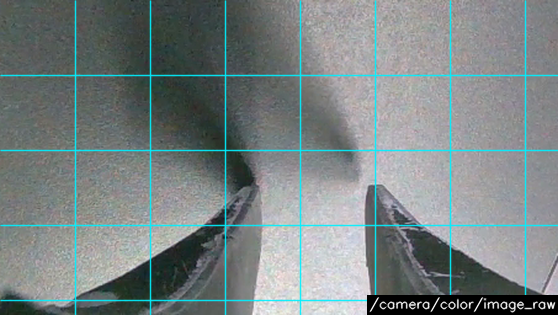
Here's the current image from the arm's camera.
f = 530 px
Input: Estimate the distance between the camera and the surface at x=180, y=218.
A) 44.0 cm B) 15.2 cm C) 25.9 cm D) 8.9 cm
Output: B
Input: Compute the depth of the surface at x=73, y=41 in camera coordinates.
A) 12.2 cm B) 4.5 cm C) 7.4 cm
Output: A
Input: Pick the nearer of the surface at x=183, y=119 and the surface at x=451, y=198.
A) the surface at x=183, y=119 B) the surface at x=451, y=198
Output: A
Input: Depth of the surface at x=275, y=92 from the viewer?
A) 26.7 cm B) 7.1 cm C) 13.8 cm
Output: C
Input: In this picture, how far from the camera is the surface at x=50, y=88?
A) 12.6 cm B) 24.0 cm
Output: A
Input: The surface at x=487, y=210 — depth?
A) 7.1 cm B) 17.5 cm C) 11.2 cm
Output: B
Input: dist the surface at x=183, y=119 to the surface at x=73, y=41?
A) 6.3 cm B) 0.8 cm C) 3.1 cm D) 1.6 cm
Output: C
